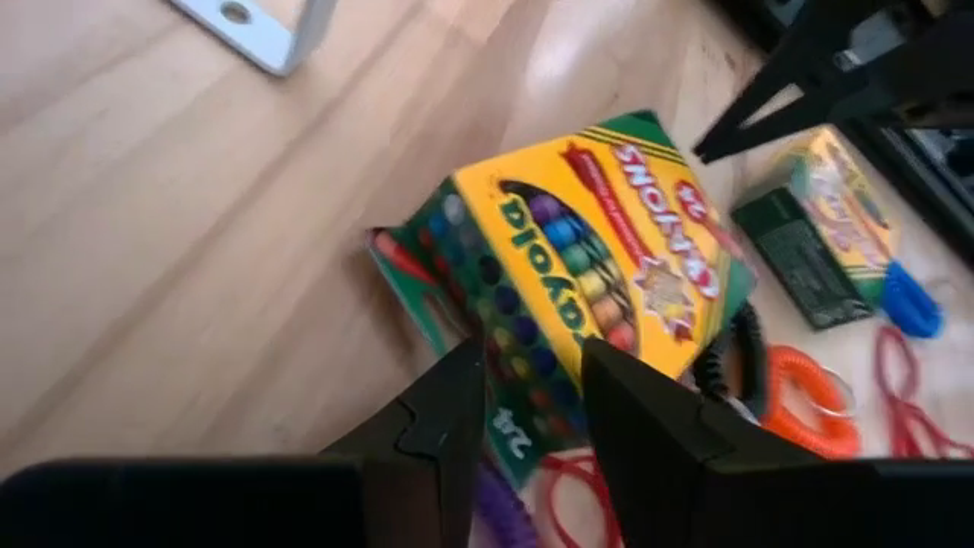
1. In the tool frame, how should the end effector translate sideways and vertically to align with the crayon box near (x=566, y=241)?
Right: 1 centimeter, up: 2 centimeters
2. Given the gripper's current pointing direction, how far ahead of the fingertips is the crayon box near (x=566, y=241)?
2 centimeters
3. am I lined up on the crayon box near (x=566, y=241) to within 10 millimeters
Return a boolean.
False
